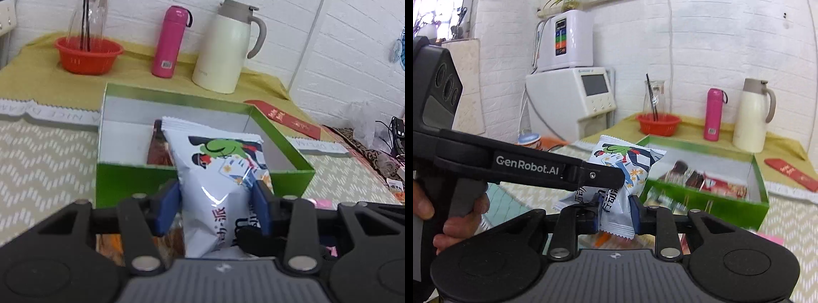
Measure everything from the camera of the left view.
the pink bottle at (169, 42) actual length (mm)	201
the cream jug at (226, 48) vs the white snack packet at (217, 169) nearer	white snack packet
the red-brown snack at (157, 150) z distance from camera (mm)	363
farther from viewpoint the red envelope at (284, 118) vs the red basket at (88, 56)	red envelope
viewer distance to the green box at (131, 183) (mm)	252
